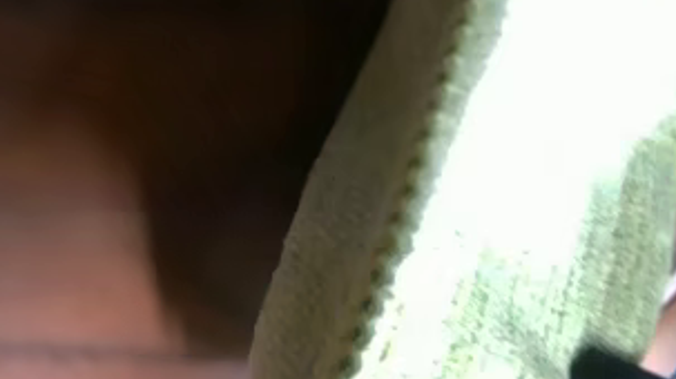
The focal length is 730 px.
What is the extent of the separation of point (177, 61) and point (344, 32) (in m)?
0.034

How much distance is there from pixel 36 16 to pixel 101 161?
1.06 inches

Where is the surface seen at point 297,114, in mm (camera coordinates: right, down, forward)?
(-7, -13, 126)

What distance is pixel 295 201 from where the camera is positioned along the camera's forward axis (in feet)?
0.481

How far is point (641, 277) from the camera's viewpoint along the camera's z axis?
30.6cm

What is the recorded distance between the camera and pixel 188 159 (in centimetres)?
11.3

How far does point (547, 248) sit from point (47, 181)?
0.204 meters

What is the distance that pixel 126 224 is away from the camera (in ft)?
0.370

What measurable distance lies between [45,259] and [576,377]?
228mm

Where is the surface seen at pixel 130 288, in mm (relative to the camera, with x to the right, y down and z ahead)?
(-37, 18, 126)

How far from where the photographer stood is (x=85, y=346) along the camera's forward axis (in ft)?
0.417

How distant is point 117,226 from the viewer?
4.38 inches

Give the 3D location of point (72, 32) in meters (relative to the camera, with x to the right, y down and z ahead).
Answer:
(-0.031, -0.018, 0.082)

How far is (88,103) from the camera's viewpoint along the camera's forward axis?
0.091 m

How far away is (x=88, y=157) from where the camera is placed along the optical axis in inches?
3.81

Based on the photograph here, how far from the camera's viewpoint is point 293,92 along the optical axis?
0.400 feet

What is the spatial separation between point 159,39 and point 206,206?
1.57 inches
